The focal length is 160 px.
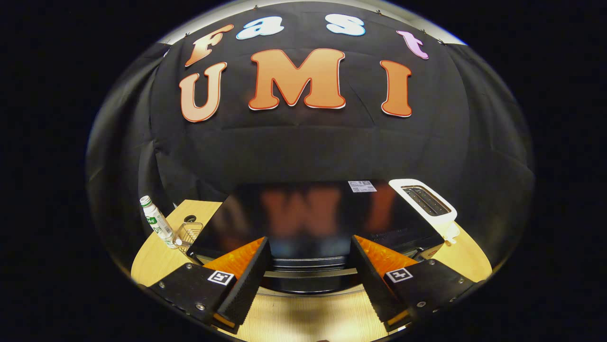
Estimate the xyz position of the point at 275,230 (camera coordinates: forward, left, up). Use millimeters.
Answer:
(172, 39, -72)

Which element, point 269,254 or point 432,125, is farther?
point 432,125

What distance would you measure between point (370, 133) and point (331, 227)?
18.80 inches

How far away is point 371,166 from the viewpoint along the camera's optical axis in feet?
1.907

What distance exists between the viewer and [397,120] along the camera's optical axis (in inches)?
19.66

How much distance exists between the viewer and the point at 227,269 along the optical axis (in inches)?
3.12

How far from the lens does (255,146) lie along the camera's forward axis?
55.4 cm

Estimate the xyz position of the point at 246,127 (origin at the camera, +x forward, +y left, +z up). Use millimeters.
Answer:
(521, 231, 215)

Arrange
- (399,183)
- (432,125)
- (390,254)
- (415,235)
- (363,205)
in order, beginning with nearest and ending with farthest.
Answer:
(390,254)
(415,235)
(363,205)
(399,183)
(432,125)

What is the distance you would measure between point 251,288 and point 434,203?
37.8 cm

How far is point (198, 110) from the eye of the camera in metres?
0.483

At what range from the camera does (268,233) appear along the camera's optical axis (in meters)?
0.166

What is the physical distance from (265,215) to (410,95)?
0.701 m

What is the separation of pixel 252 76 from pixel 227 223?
0.559m

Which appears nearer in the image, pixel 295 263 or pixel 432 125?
pixel 295 263

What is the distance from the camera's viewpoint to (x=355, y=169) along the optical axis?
589 millimetres

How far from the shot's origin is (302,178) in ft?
1.994

